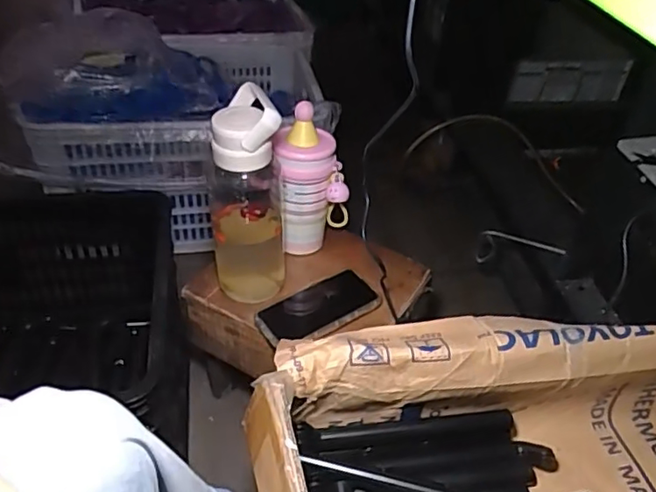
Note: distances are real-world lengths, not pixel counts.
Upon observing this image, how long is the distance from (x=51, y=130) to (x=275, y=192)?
0.428 metres

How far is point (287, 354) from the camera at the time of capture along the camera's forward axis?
22.78 inches

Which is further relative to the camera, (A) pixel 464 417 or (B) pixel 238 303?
(B) pixel 238 303

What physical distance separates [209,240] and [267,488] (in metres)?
0.761

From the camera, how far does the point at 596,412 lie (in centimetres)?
67.8

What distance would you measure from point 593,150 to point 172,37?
1.071 metres

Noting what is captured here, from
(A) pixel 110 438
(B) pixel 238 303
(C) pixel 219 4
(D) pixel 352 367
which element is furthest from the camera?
(C) pixel 219 4

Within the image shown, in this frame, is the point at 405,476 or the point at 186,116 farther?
the point at 186,116

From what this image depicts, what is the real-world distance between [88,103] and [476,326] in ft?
2.370

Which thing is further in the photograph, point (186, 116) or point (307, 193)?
point (186, 116)

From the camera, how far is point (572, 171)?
1.534 metres

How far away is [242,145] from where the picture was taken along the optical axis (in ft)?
2.076

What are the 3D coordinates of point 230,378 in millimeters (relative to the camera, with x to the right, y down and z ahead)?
(-156, 215, 946)

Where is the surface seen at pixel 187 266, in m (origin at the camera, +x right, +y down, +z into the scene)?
(-0.289, 0.043, 1.218)

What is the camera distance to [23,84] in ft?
3.050

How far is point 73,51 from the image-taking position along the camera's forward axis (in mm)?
1129

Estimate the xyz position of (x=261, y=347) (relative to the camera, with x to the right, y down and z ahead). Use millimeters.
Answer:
(-87, 134, 771)

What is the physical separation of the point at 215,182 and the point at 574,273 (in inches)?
25.42

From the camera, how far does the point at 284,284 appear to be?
787 millimetres

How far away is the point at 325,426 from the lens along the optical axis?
612 mm

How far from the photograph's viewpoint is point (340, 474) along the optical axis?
576 millimetres

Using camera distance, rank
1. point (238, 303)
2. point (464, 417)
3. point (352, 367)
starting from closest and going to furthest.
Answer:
1. point (352, 367)
2. point (464, 417)
3. point (238, 303)

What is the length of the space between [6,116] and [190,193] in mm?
314
